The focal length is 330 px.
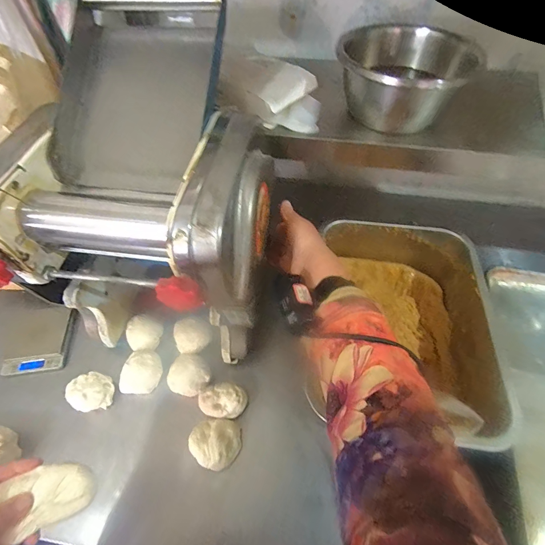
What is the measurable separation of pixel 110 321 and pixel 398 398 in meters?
0.497

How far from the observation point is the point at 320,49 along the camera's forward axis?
63.6 cm

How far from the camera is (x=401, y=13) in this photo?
577 millimetres

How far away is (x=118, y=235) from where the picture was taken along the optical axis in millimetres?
381

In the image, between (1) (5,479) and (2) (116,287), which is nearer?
(1) (5,479)

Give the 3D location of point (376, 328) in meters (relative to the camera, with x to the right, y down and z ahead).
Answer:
(0.100, 0.053, 0.311)

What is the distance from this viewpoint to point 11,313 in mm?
657

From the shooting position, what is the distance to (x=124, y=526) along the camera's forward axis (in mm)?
455

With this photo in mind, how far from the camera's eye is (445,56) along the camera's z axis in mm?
455

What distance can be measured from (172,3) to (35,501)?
0.575 meters

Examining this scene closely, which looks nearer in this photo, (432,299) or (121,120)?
(121,120)

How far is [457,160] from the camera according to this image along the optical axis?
748mm

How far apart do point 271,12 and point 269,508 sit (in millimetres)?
850

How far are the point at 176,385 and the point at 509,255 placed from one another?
2.611 ft

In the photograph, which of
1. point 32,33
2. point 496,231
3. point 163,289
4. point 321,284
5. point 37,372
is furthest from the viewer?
point 496,231

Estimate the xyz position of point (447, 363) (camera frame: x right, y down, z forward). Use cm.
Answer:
(29.7, 15.4, 55.4)

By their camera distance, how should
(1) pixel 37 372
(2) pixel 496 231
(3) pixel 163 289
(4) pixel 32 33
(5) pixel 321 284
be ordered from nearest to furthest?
(3) pixel 163 289, (5) pixel 321 284, (4) pixel 32 33, (1) pixel 37 372, (2) pixel 496 231

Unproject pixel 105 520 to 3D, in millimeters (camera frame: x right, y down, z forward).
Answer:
(-236, 349, 459)

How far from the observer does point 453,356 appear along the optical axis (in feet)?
1.765

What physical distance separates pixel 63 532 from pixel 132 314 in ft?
1.058

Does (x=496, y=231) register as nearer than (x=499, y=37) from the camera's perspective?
No

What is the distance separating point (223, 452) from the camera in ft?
1.570

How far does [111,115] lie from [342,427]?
460 millimetres
